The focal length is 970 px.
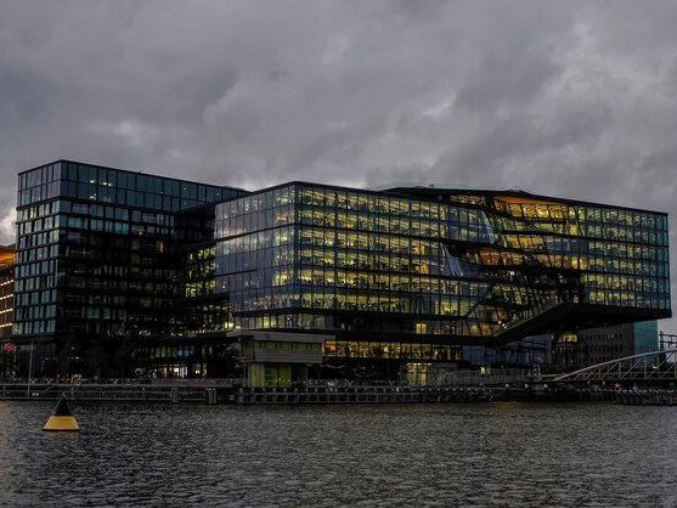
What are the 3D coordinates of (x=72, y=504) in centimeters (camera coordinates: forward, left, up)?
(3234, 892, -841)

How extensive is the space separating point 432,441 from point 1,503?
33458 mm

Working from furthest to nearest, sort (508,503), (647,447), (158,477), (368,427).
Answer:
(368,427), (647,447), (158,477), (508,503)

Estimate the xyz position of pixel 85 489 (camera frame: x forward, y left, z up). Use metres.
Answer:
(36.24, 9.50, -8.84)

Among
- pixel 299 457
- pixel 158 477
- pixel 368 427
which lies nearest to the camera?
pixel 158 477

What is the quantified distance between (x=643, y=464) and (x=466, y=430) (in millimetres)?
25063

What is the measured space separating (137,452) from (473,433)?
27478mm

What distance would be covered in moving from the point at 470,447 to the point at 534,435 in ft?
41.4

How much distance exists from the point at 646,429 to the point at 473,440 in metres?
23.3

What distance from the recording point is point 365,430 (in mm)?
70321

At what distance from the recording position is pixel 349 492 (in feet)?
119

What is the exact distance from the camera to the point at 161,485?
37.6 meters

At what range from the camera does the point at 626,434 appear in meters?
71.5

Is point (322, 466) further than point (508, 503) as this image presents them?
Yes

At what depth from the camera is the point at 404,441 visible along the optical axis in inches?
2376

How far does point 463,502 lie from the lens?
34050 mm

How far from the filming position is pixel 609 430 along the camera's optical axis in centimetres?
7553

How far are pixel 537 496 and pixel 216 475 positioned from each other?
1358 centimetres

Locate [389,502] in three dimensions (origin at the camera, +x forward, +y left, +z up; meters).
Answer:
(33.82, -1.79, -8.70)

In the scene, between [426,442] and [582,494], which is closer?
[582,494]

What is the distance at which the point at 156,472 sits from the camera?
4215 centimetres

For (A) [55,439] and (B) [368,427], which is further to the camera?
(B) [368,427]

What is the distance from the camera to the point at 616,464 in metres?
47.5
